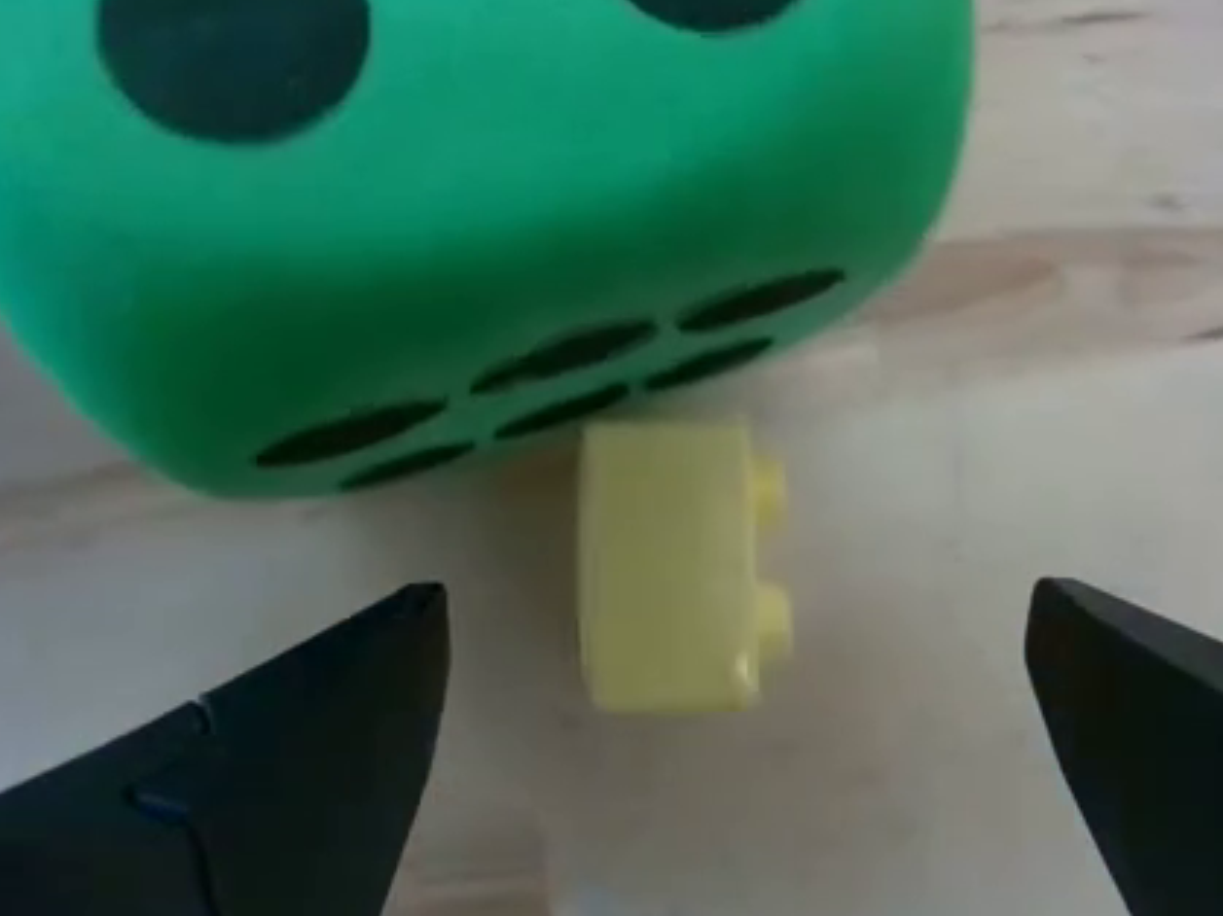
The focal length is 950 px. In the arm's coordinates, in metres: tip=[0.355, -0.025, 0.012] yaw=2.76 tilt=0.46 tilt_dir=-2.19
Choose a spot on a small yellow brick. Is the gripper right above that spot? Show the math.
Small yellow brick: at (675, 573)
Spot straight below the gripper: (749, 616)
Error right in the picture ≈ -0.009 m
Error up in the picture ≈ 0.005 m
Picture right, in the arm's axes = (cos(yaw), sin(yaw)) = (cos(2.76), sin(2.76)) = (-0.928, 0.372)
Picture up, in the arm's axes = (-sin(yaw), cos(yaw)) = (-0.372, -0.928)
Move = error right × picture right + error up × picture up = -0.009 × (-0.928, 0.372) + 0.005 × (-0.372, -0.928) = (0.006, -0.008) m
Target = tip + move = (0.355, -0.025) + (0.006, -0.008) = (0.361, -0.033) m
Length of the move = √(0.006² + (-0.008)²) = 0.010 m
Lined up (within 0.02 m)? 0.010 < 0.02, so yes
